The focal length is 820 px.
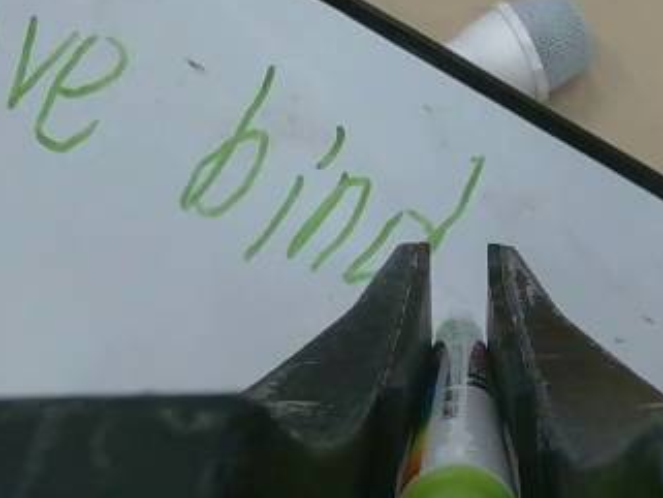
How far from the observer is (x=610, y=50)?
37.8cm

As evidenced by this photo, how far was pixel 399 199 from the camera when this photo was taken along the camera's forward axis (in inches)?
9.06

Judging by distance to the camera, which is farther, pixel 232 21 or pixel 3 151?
pixel 3 151

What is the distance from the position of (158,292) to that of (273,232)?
0.039m

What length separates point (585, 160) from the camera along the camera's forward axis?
216 millimetres

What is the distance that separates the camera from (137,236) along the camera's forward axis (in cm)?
25.0

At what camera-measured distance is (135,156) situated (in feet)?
0.804

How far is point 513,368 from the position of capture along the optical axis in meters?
0.092

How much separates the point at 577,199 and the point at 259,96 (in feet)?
0.309

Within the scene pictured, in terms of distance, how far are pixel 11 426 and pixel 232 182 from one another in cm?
20.5

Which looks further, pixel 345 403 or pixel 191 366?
pixel 191 366

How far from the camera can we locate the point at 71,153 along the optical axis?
0.818 ft

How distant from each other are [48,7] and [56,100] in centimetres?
2.6

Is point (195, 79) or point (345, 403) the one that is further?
point (195, 79)

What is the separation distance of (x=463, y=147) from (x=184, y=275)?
0.089 metres

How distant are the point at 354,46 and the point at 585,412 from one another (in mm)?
164

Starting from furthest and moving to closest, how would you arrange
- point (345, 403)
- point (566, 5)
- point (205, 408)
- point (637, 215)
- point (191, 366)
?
point (566, 5) → point (191, 366) → point (637, 215) → point (345, 403) → point (205, 408)

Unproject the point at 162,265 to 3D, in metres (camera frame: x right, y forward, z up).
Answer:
(-0.048, 0.249, -0.004)

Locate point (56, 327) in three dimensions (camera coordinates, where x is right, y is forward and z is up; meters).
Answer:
(-0.080, 0.260, -0.022)

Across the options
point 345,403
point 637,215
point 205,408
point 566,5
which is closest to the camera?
point 205,408

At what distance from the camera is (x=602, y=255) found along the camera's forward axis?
22.0 cm

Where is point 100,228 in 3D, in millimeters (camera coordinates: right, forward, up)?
(-66, 252, 7)

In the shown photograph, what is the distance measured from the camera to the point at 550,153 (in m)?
0.218
